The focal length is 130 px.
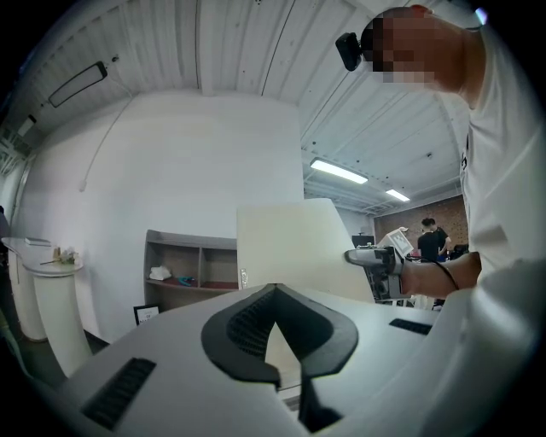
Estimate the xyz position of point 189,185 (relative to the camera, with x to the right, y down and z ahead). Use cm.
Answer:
(-55.9, -21.3, 76.2)

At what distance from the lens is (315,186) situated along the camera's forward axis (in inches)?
123.78

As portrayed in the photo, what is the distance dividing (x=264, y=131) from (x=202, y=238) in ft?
3.345

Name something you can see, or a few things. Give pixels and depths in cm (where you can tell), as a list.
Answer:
- box [294,252]
- shelf [188,265]: 66.4 cm

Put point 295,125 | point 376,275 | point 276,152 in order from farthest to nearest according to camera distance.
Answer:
point 295,125, point 276,152, point 376,275

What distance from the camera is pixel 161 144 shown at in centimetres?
74.8

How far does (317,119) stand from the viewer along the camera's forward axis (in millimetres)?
1449

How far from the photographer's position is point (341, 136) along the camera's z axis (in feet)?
5.493

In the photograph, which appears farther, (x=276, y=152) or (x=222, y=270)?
(x=276, y=152)

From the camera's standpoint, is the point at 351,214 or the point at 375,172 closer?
the point at 375,172

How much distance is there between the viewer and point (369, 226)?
486.5 centimetres

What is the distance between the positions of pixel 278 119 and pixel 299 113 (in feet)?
1.808

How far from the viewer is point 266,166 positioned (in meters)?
0.950

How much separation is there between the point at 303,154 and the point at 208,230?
2.066 meters

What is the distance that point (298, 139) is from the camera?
3.653ft

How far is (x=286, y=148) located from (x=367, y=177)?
185.5 centimetres

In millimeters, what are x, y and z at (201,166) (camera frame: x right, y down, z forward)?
(-508, -365, 811)

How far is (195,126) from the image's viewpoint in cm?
85.8
